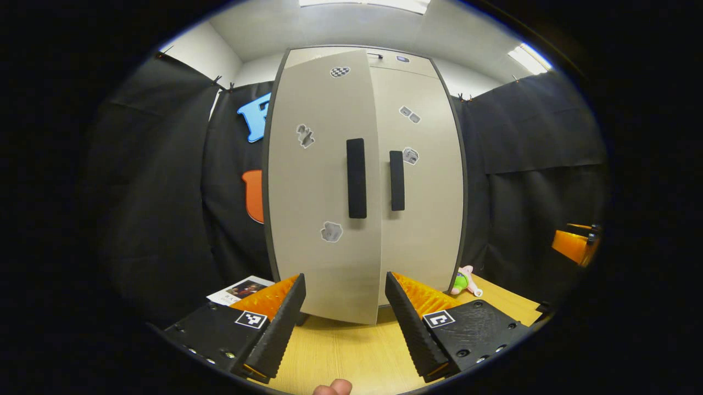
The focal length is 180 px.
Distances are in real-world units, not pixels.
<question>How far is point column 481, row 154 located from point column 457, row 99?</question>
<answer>I'd say 0.486m.</answer>
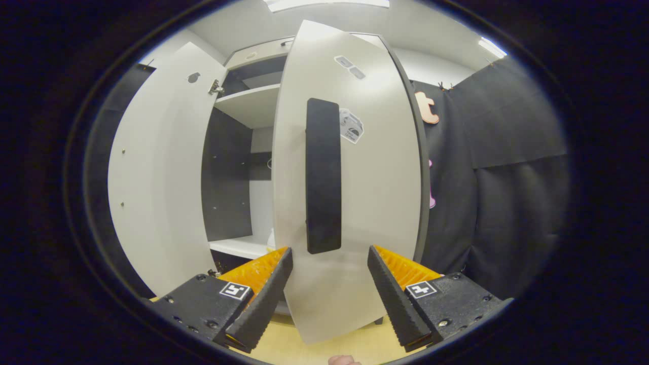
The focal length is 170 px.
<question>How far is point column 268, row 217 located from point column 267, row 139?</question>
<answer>I'd say 0.348m.</answer>
